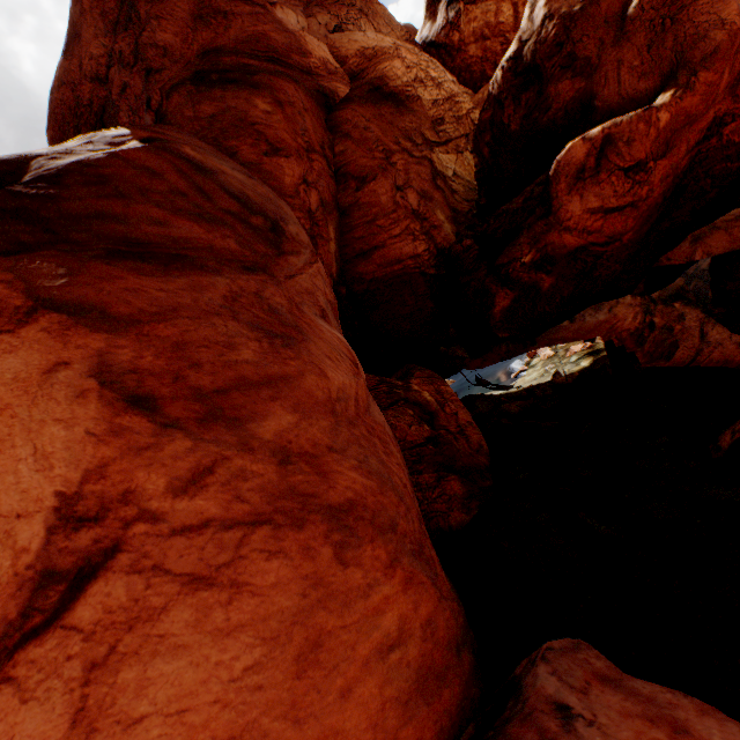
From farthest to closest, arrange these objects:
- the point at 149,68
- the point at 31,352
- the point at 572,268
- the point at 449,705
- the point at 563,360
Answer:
the point at 563,360, the point at 149,68, the point at 572,268, the point at 449,705, the point at 31,352

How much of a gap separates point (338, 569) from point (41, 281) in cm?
719

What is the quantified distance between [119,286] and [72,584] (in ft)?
16.0

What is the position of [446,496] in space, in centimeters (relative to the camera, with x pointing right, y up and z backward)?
(282, -465, -1359)

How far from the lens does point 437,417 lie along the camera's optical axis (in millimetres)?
15609

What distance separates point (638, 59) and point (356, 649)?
17.0 meters

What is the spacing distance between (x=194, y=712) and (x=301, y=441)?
4.11m

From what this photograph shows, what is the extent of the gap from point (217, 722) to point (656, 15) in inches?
751

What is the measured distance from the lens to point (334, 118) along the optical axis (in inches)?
707

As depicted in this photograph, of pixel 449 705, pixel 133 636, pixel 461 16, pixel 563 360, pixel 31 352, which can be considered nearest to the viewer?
pixel 133 636

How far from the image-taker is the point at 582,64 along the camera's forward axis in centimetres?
1252

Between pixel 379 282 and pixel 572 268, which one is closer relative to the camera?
pixel 572 268

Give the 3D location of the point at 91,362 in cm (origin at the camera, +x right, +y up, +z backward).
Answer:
(-459, 12, -611)

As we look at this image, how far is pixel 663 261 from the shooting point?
673 inches

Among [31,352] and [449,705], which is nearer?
[31,352]

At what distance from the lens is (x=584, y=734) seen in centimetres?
545

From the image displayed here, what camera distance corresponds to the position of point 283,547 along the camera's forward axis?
6.14 meters

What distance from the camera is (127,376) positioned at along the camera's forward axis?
246 inches

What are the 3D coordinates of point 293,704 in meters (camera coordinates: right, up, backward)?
(-1.14, -4.94, -5.46)

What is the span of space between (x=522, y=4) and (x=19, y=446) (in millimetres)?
33450

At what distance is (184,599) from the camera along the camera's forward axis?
18.0 ft

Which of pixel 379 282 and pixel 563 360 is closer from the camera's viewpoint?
pixel 379 282

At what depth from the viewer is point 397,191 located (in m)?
18.2
